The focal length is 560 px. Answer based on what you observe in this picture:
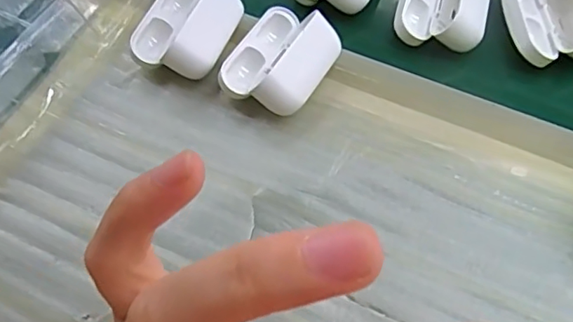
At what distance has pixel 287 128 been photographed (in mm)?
311

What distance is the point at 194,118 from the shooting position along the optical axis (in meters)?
0.323

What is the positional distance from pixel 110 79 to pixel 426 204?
197 millimetres

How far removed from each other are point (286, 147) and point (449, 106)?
96 millimetres

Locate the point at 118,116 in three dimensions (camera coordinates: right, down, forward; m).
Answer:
(-0.097, -0.025, 0.325)

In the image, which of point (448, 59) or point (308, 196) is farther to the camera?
point (448, 59)

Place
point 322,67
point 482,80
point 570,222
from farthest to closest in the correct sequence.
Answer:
1. point 482,80
2. point 322,67
3. point 570,222

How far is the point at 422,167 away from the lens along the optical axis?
0.292m

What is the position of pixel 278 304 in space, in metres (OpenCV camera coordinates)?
(-0.001, 0.023, 0.089)

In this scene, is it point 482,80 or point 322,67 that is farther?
point 482,80

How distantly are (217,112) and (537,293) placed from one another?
0.636 feet

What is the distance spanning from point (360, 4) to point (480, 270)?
0.183 meters

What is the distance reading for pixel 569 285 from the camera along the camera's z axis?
10.20 inches

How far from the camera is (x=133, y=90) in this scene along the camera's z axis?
33.5cm

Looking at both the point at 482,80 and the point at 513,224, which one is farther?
the point at 482,80

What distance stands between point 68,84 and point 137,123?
0.048 metres

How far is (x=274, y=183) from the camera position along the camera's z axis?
0.949 feet

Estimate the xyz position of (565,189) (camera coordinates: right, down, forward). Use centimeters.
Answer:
(14.4, 1.5, 28.4)

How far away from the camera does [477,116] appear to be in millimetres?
310

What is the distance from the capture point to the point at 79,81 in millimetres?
333

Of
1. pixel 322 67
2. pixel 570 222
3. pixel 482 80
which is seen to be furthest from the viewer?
pixel 482 80

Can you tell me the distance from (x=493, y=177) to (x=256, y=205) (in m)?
0.124

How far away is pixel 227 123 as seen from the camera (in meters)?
0.319
